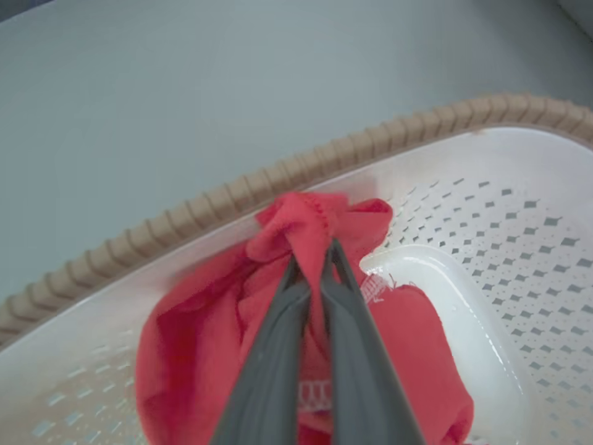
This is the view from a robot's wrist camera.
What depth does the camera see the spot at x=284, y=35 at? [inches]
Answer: Maybe 11.6 inches.
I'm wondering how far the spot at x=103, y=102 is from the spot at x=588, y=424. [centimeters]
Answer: They're about 44.0 centimeters apart.
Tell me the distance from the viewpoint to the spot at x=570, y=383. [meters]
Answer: Maybe 0.169 meters.
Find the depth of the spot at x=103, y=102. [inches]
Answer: I'd say 11.0 inches.
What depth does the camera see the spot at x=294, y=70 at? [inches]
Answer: The camera is 11.3 inches from the spot at x=294, y=70.
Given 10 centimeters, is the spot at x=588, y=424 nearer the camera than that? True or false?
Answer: False.
